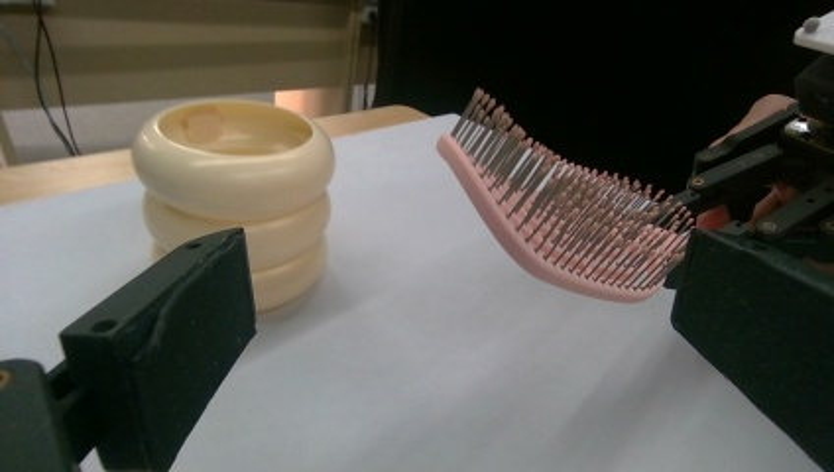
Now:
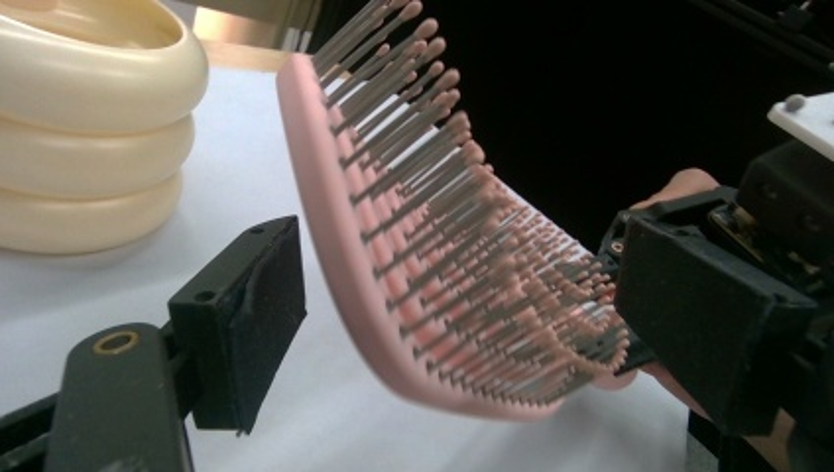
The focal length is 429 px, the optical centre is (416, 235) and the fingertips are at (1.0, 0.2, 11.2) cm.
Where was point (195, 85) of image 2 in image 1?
[328, 166]
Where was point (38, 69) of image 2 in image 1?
[226, 182]
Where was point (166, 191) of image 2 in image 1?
[318, 252]
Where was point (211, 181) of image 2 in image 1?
[341, 237]
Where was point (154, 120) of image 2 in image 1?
[302, 200]
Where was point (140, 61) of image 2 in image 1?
[291, 158]
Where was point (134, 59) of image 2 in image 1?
[286, 158]
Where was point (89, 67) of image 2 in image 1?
[257, 172]
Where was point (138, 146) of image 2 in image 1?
[295, 221]
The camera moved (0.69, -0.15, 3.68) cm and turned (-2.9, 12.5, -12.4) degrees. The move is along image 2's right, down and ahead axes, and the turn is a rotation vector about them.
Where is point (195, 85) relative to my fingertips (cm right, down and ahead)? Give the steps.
In image 1: (328, 166)
Lens distortion: small
Without the rotation = (328, 166) rotated by (2.9, -12.5, 12.4) degrees = (245, 109)
Shift in x = 245 − 195 = 50 px
Pixels from centre = 245 − 416 = -171 px
Depth = (focal length × move right − pixels from centre × move ahead) / shift = (429 × 0.69 − (-171) × 3.68) / 50 = (296.01 − (-629.28)) / 50 = 925.29 / 50 = 18.5 cm
Right of the camera = (x − centre x) × depth / focal length = (195 − 416) × 18.5 / 429 = -9.5 cm
Down from the camera = (y − centre y) × depth / focal length = (85 − 235) × 18.5 / 429 = -6.5 cm
From the fingertips = (right, down, depth) − fingertips = (-9.5, -6.5, 18.5) − (1.0, 0.2, 11.2) = (-10.5, -6.7, 7.3) cm
Between the fingers? no
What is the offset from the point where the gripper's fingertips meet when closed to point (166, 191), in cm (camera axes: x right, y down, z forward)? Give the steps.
In image 1: (318, 252)
Lens distortion: small
Without the rotation = (318, 252) rotated by (2.9, -12.5, 12.4) degrees = (214, 197)
Shift in x = 214 − 166 = 48 px
Pixels from centre = 214 − 416 = -202 px
Depth = (focal length × move right − pixels from centre × move ahead) / shift = (429 × 0.69 − (-202) × 3.68) / 48 = (296.01 − (-743.36)) / 48 = 1039.37 / 48 = 21.7 cm
Right of the camera ≈ -12.8 cm
Down from the camera ≈ -2.3 cm
From the fingertips = (right, down, depth) − fingertips = (-12.8, -2.3, 21.7) − (1.0, 0.2, 11.2) = (-13.8, -2.5, 10.5) cm
Between the fingers? no
